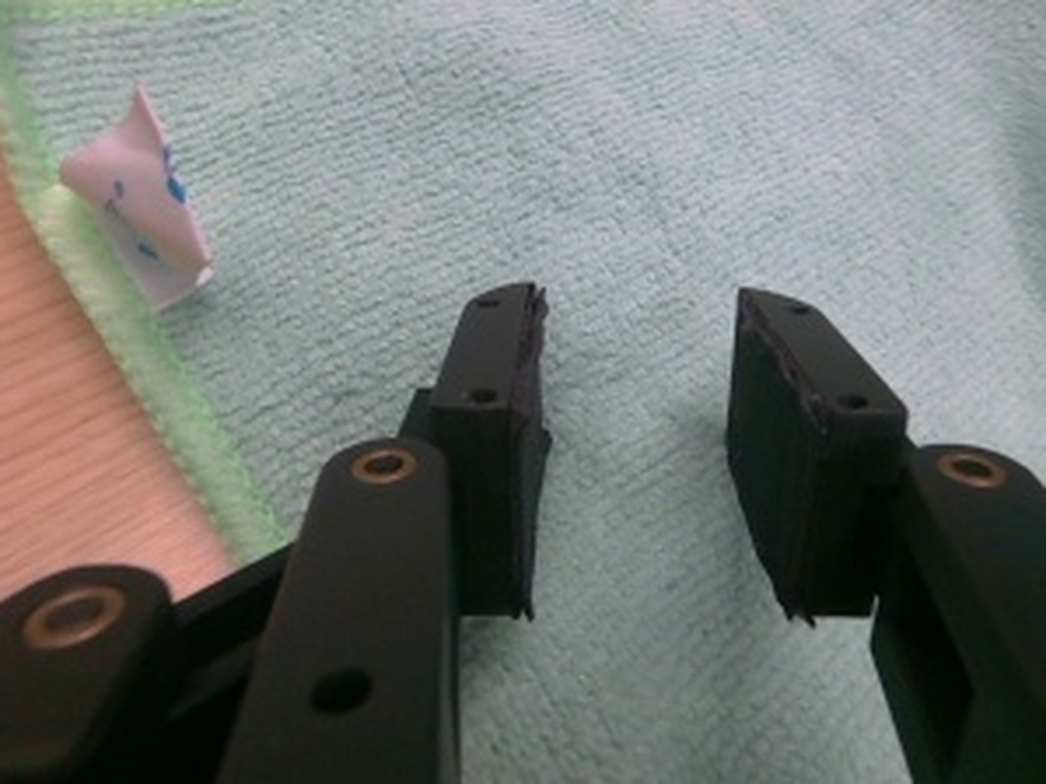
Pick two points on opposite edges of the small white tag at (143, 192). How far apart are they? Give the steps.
True size ≈ 2.1 cm
Opposite edges: (102, 136), (205, 278)
Apparent size = √((205 − 102)² + (278 − 136)²) = 175 px
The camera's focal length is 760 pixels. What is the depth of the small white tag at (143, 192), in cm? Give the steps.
Distance from the camera = focal length × true size ÷ apparent size = 760 × 2.1 ÷ 175 = 9.1 cm
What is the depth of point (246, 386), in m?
0.093
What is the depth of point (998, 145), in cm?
16.7
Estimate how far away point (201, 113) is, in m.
0.106
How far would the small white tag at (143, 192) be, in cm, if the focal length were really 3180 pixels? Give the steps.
Distance from the camera = focal length × true size ÷ apparent size = 3180 × 2.1 ÷ 175 = 38.2 cm
